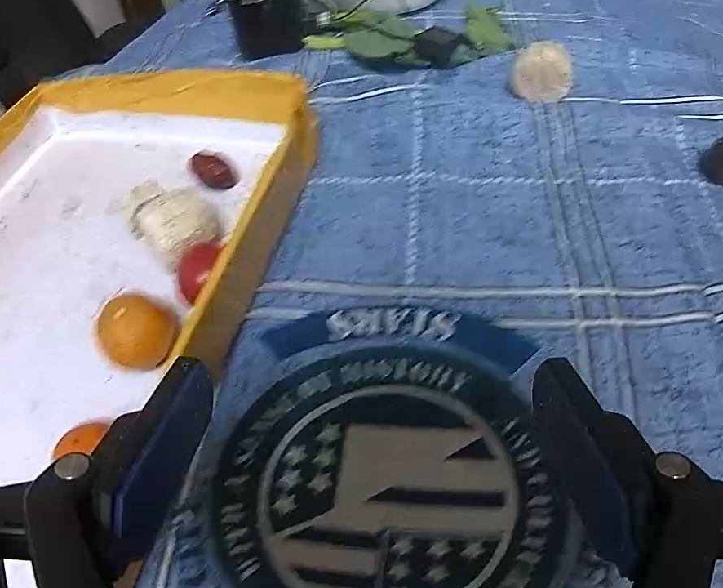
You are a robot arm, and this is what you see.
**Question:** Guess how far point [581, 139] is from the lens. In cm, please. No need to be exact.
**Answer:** 25 cm from the camera.

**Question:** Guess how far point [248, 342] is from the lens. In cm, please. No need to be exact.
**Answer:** Maybe 20 cm.

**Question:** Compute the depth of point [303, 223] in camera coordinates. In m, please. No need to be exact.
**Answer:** Roughly 0.24 m from the viewpoint.

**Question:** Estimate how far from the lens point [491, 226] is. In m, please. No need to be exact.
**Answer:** It's roughly 0.22 m from the lens.

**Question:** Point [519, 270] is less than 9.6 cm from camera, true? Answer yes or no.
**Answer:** no

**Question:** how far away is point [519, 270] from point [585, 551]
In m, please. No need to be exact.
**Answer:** Approximately 0.12 m.

